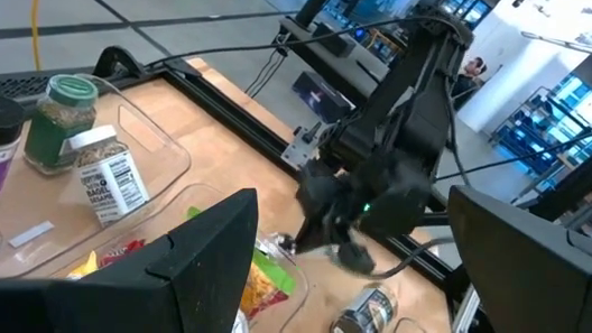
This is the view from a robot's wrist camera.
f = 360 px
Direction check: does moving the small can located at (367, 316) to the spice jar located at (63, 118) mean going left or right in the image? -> Left
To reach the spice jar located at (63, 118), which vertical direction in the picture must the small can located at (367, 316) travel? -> Up
